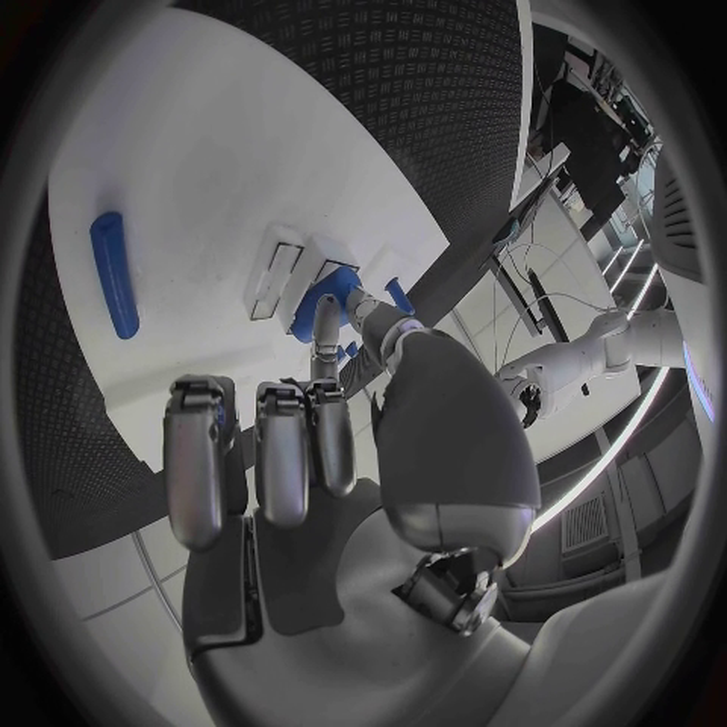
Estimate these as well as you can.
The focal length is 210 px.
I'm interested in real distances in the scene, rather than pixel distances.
Q: Find the distance between the point at (x=456, y=290) and the point at (x=480, y=229). A rough figure will do. Tell me briefly.
A: I'd say 414 millimetres.
Q: Find the distance between the point at (x=394, y=274) and the point at (x=287, y=197). A rough figure will do. Tell me briefly.
A: I'd say 172 millimetres.
Q: Find the distance between the point at (x=327, y=261) and the point at (x=253, y=285). A rough figure will do. Tell me briefly.
A: I'd say 51 millimetres.
Q: Could you check if the point at (x=480, y=229) is closer to the camera than 500 millimetres? Answer yes or no.
A: yes
